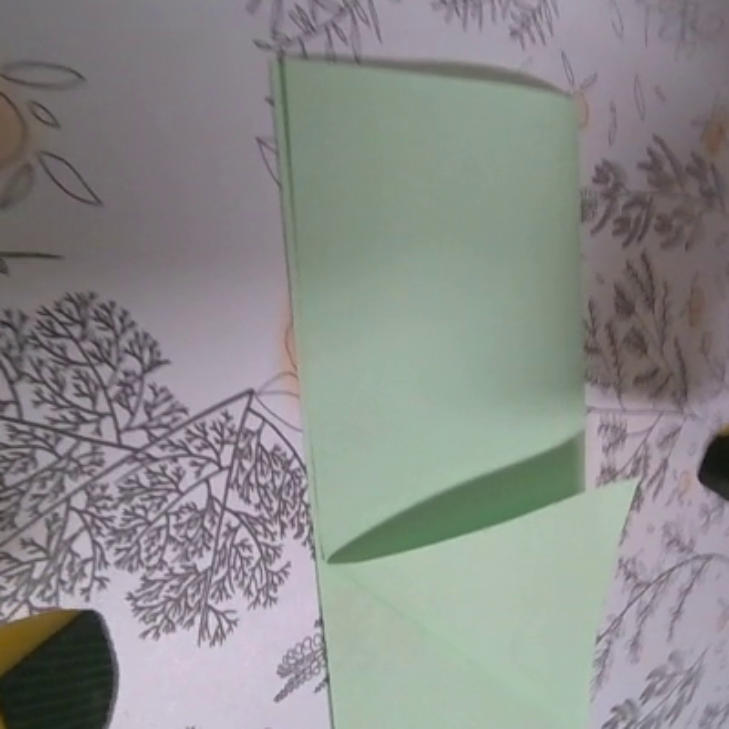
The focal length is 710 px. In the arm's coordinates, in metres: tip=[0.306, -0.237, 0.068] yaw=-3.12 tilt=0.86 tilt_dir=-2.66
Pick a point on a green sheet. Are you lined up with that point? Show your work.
Green sheet: pixel (467, 547)
Spot straight below the gripper: (217, 546)
Error right in the picture ≈ 0.071 m
Error up in the picture ≈ -0.019 m
Picture right, in the arm's axes = (cos(yaw), sin(yaw)) = (cos(-3.12), sin(-3.12)) = (-1.000, -0.022)
Picture up, in the arm's axes = (-sin(yaw), cos(yaw)) = (0.022, -1.000)
Move = error right × picture right + error up × picture up = 0.071 × (-1.000, -0.022) + (-0.019) × (0.022, -1.000) = (-0.071, 0.017) m
Target = tip + move = (0.306, -0.237) + (-0.071, 0.017) = (0.235, -0.220) m
Length of the move = √((-0.071)² + 0.017²) = 0.073 m
Lined up (within 0.02 m)? 0.073 ≥ 0.02, so no
